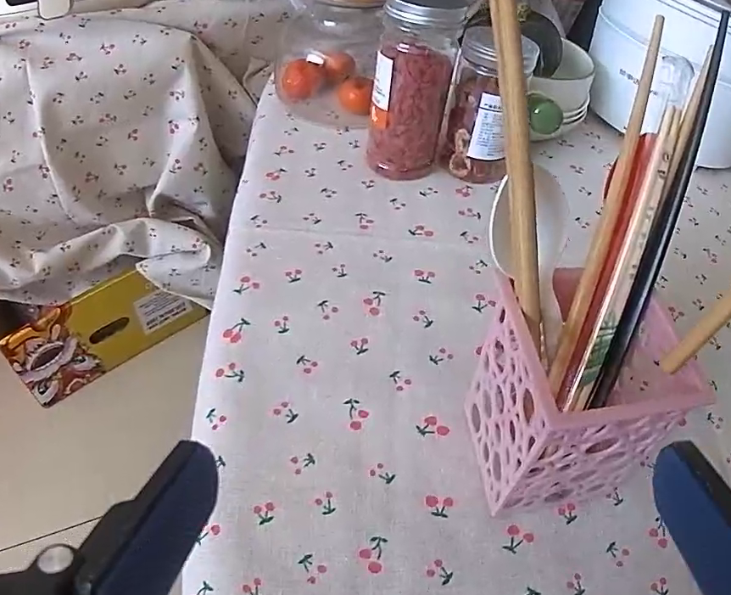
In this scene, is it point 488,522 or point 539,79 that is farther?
point 539,79

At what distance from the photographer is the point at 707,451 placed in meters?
0.26

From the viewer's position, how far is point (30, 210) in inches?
18.51

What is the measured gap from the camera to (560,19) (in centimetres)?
65.8

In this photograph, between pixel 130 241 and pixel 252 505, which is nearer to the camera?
pixel 252 505

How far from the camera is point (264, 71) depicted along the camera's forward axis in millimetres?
550

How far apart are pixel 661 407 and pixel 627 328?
4.8cm

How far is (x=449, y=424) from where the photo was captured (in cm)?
27.0

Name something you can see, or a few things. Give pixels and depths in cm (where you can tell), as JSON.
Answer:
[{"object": "holder we find jars", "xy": [410, 89], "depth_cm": 35.1}, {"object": "white pot", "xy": [684, 68], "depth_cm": 39.0}, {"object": "pink holder", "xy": [583, 437]}]

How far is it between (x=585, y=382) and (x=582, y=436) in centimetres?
3.9

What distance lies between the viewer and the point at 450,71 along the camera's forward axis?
35.3 cm

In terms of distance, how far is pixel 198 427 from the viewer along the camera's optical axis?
266 millimetres

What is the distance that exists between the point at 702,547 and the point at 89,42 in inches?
22.32

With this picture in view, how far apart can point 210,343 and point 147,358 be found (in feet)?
1.34

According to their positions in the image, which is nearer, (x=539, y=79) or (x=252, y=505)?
(x=252, y=505)

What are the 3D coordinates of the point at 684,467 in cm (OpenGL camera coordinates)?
(6.3, -3.5, -8.6)

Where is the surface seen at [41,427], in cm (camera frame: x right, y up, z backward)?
(-43.0, -16.5, -57.3)

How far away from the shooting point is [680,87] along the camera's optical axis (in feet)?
1.32
